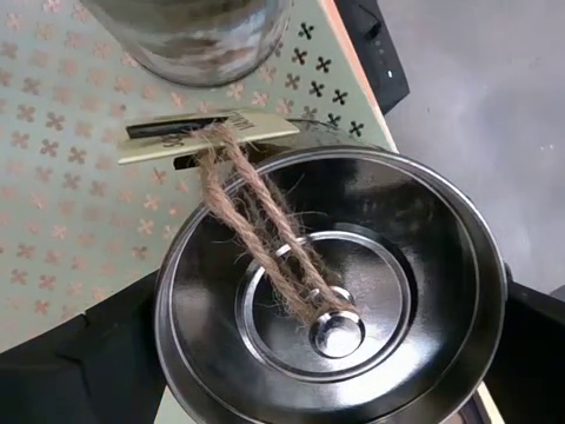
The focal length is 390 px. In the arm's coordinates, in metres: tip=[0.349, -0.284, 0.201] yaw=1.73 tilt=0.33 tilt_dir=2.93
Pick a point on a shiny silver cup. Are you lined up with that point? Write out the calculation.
Shiny silver cup: at (339, 340)
Spot straight below the gripper: (318, 276)
Offset right in the picture ≈ -0.002 m
Offset up in the picture ≈ -0.006 m
Picture right, in the arm's axes = (cos(yaw), sin(yaw)) = (cos(1.73), sin(1.73)) = (-0.159, 0.987)
Picture up, in the arm's axes = (-sin(yaw), cos(yaw)) = (-0.987, -0.159)
Move = offset right · picture right + offset up · picture up = -0.002 · (-0.159, 0.987) + (-0.006) · (-0.987, -0.159) = (0.006, -0.001) m
Goal = tip + move = (0.349, -0.284) + (0.006, -0.001) = (0.355, -0.285) m
Length of the move = √(0.006² + (-0.001)²) = 0.006 m
Lined up (within 0.02 m)? 0.006 < 0.02, so yes
